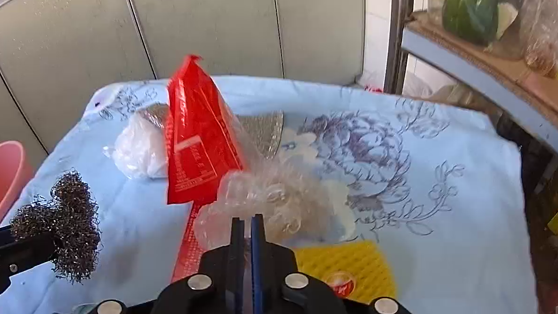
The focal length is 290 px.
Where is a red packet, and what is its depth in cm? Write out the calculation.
Location: (200, 144)
Edge pixels: (165, 130), (231, 128)
Span in the image = sqrt((231 - 165)**2 + (130 - 128)**2) = 66 px
True span ~ 4.5 cm
Depth = focal length * true span / span in the image = 290 * 4.5 / 66 = 19.8 cm
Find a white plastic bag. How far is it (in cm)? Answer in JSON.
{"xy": [138, 152], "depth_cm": 24.0}
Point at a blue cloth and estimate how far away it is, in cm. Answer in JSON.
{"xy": [431, 182], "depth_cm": 21.4}
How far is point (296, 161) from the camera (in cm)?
25.9
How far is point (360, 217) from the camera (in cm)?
20.8
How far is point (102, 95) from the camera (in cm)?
40.4
